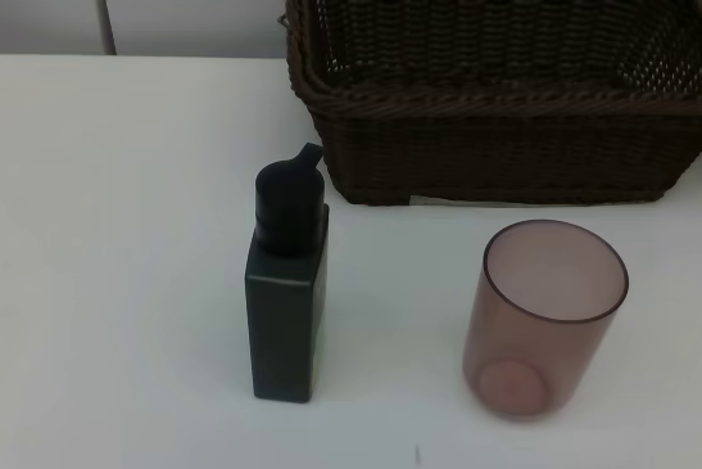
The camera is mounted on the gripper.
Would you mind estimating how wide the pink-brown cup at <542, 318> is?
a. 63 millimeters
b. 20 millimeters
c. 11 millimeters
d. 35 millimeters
a
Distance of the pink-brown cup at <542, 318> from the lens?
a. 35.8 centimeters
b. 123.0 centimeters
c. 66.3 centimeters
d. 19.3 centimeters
a
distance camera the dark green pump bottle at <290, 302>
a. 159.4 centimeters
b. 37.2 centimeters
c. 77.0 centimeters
b
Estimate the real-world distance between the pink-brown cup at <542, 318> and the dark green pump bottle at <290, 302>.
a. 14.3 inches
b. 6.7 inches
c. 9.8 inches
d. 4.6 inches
d
